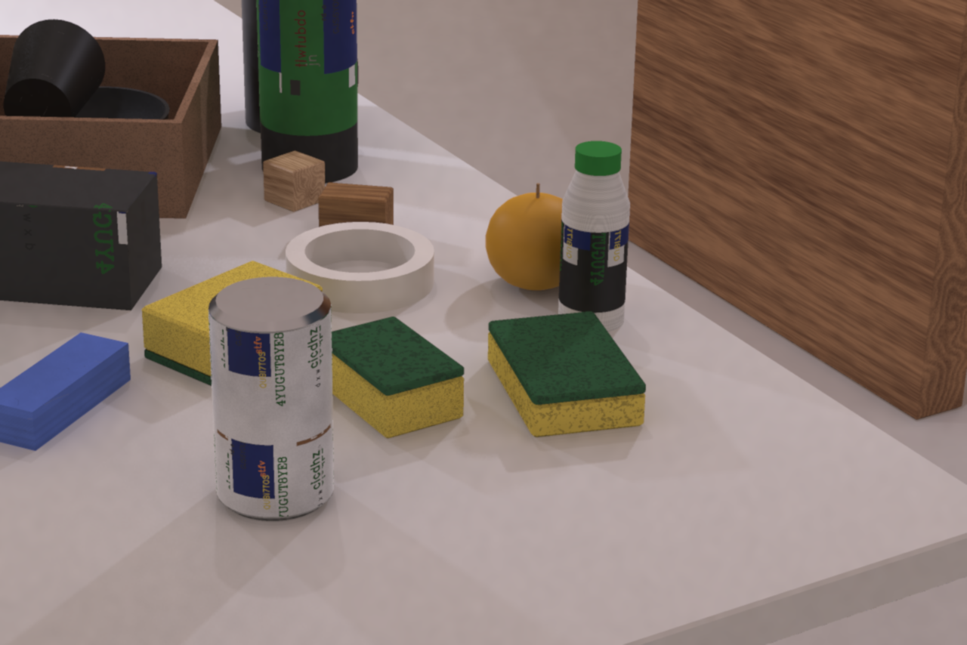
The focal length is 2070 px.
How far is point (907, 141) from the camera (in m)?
2.510
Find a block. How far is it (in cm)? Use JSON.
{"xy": [293, 180], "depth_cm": 153.9}
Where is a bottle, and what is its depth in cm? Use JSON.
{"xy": [595, 236], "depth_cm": 133.9}
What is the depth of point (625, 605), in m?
1.074
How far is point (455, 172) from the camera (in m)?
1.630
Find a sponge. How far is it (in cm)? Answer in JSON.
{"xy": [395, 378], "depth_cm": 122.8}
